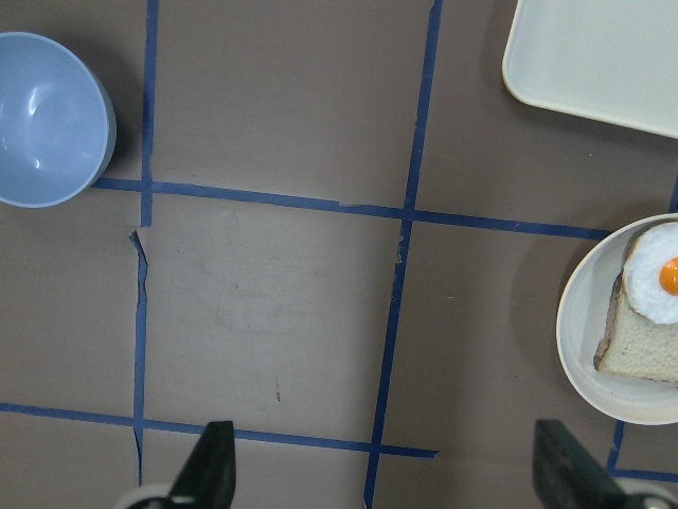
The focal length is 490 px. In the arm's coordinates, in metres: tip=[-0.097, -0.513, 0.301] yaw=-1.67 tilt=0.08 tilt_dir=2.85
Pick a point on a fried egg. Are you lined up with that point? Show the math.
Fried egg: pixel (650, 267)
Spot straight below the gripper: (360, 257)
Offset right in the picture ≈ 0.255 m
Offset up in the picture ≈ -0.006 m
Picture right, in the arm's axes = (cos(yaw), sin(yaw)) = (cos(-1.67), sin(-1.67)) = (-0.099, -0.995)
Picture up, in the arm's axes = (-sin(yaw), cos(yaw)) = (0.995, -0.099)
Move = offset right × picture right + offset up × picture up = 0.255 × (-0.099, -0.995) + (-0.006) × (0.995, -0.099) = (-0.031, -0.253) m
New position = tip + move = (-0.097, -0.513) + (-0.031, -0.253) = (-0.128, -0.766) m
Distance to move = √((-0.031)² + (-0.253)²) = 0.255 m
Lined up (within 0.02 m)? 0.255 ≥ 0.02, so no
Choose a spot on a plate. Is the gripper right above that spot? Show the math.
Plate: pixel (631, 400)
Spot straight below the gripper: (360, 257)
Offset right in the picture ≈ 0.262 m
Offset up in the picture ≈ -0.142 m
Picture right, in the arm's axes = (cos(yaw), sin(yaw)) = (cos(-1.67), sin(-1.67)) = (-0.099, -0.995)
Picture up, in the arm's axes = (-sin(yaw), cos(yaw)) = (0.995, -0.099)
Move = offset right × picture right + offset up × picture up = 0.262 × (-0.099, -0.995) + (-0.142) × (0.995, -0.099) = (-0.167, -0.247) m
New position = tip + move = (-0.097, -0.513) + (-0.167, -0.247) = (-0.264, -0.760) m
Distance to move = √((-0.167)² + (-0.247)²) = 0.298 m
Lined up (within 0.02 m)? 0.298 ≥ 0.02, so no
